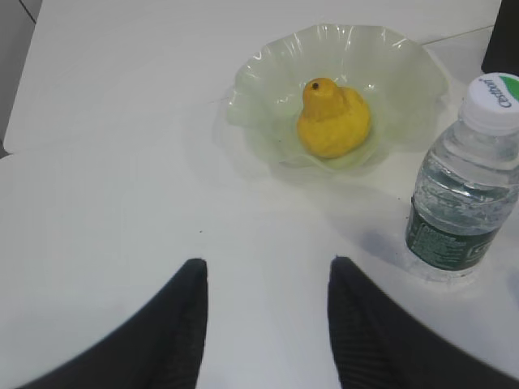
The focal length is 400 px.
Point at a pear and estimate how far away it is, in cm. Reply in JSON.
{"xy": [333, 119], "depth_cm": 38.1}
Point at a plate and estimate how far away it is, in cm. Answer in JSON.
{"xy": [259, 69], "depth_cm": 46.4}
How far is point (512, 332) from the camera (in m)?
0.300
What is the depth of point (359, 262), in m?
0.353
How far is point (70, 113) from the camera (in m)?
0.552
